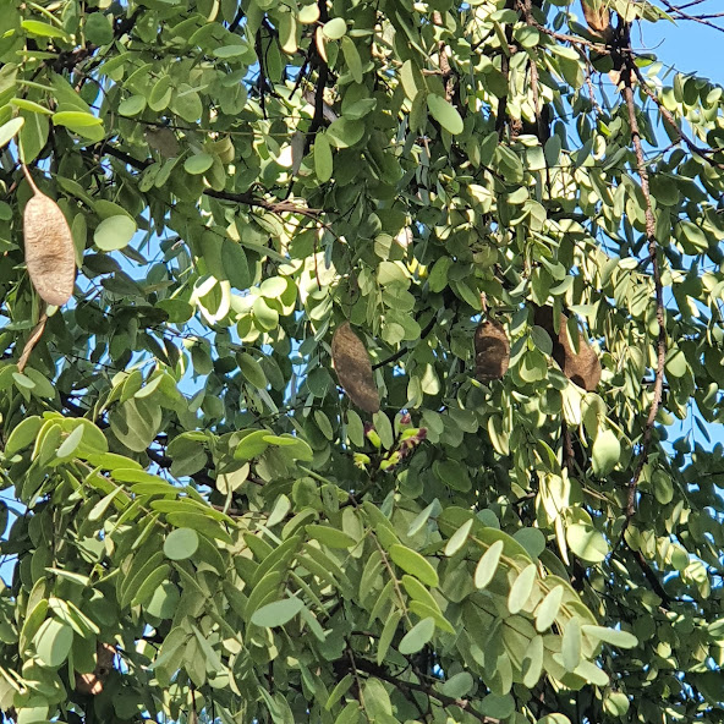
Query: Tell me which of the spot at (535, 453) and the hanging seed pod at (48, 247) sits nearer to the lens.
Result: the hanging seed pod at (48, 247)
Query: Depth reading at the tree branch at (658, 289)?
Result: 1.82 m
Query: Distance of the green leaf at (610, 636) from the lens?
Result: 1.26 m
